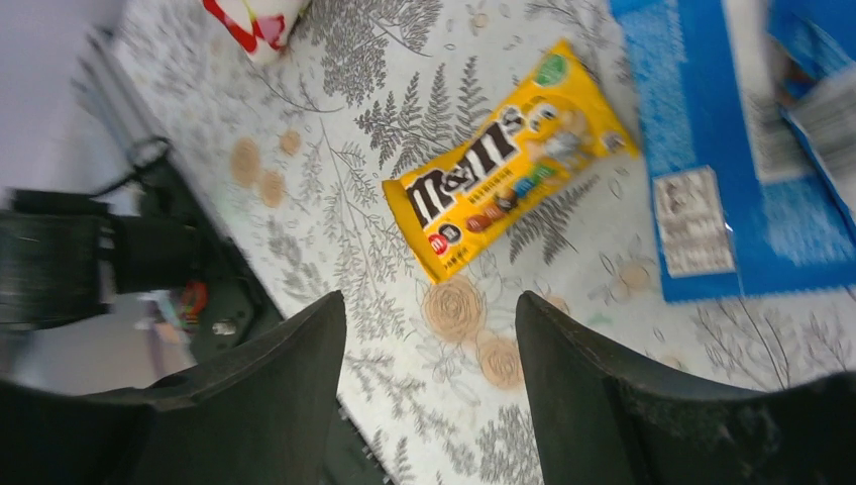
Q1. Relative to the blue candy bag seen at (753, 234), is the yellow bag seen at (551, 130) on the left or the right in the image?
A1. Left

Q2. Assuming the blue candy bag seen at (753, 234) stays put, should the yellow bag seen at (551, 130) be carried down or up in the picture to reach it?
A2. Down

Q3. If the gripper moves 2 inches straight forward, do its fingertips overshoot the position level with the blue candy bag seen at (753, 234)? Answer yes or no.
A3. Yes

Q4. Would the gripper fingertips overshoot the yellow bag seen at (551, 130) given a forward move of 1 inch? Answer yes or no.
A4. No

